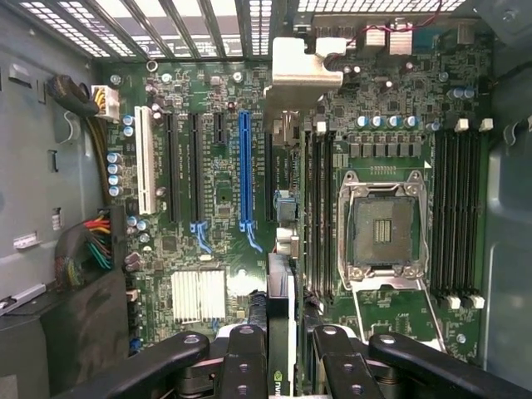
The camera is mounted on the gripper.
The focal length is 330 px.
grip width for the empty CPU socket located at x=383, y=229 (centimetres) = 5
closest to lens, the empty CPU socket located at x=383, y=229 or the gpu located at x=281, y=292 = gpu
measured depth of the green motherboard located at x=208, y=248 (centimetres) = 27
